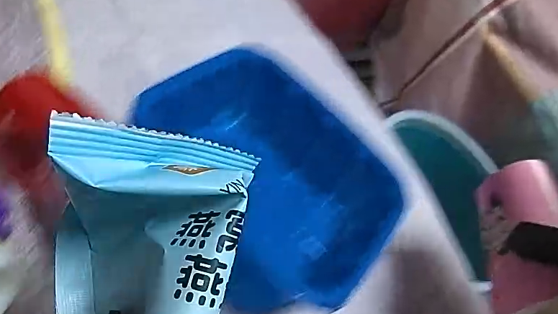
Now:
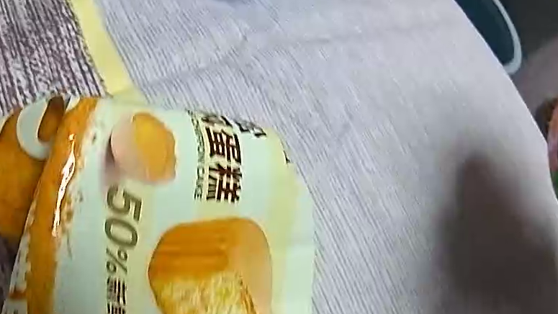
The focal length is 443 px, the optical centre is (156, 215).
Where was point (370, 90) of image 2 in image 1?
out of view
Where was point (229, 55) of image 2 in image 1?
out of view
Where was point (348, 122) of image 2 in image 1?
out of view
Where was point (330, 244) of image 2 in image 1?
out of view
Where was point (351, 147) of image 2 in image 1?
out of view
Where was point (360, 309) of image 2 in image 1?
out of view
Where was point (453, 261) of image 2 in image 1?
out of view
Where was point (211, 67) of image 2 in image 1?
out of view
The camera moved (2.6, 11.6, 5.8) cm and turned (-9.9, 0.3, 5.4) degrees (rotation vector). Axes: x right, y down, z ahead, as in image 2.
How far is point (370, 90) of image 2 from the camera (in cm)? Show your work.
In image 1: out of view, so can't triangulate
Estimated depth ≈ 17.5 cm
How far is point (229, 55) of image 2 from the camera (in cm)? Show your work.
In image 1: out of view, so can't triangulate
Estimated depth ≈ 16.8 cm
